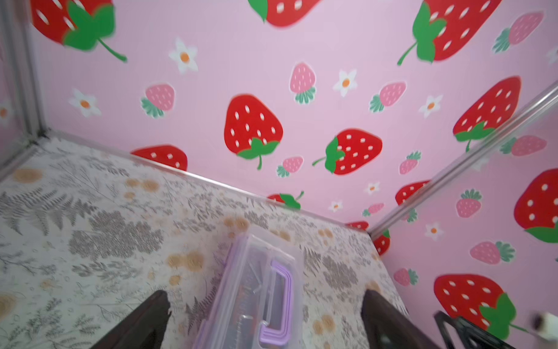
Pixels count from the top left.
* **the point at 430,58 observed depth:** 53.6 centimetres
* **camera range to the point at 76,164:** 44.7 centimetres
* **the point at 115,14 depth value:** 39.2 centimetres
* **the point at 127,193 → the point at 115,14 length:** 34.3 centimetres
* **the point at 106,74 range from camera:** 44.6 centimetres
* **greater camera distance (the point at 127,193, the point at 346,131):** the point at 346,131
